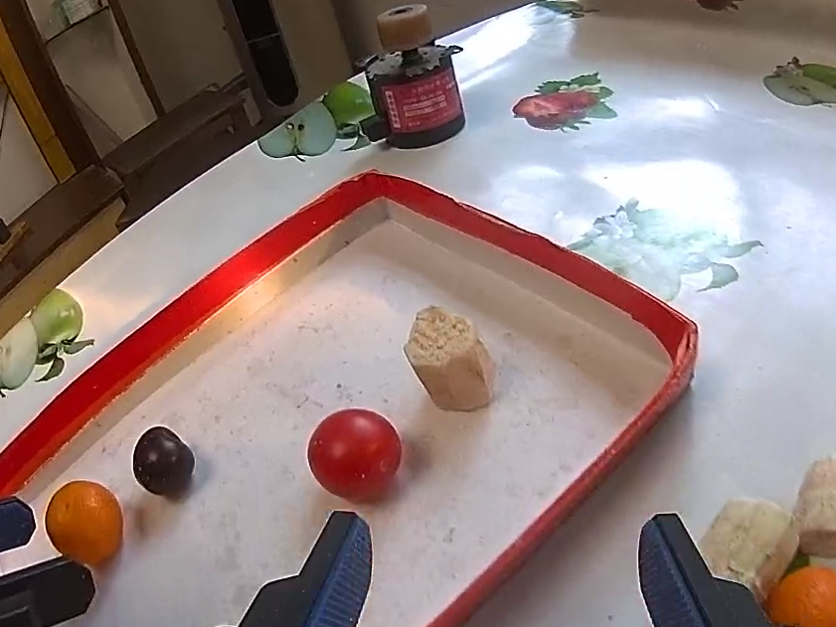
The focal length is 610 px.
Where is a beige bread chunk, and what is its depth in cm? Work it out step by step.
Position in the image: (443, 350)
Endpoints: (421, 311), (479, 407)
Apparent size = sqrt((479 - 421)^2 + (407 - 311)^2) = 112 px
True size ≈ 4.2 cm
Distance from the camera = focal length * true size / apparent size = 610 * 4.2 / 112 = 22.9 cm
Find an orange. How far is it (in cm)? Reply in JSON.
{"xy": [84, 525], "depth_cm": 19.2}
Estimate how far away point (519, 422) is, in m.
0.225
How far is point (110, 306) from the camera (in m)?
0.321
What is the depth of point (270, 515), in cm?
21.5
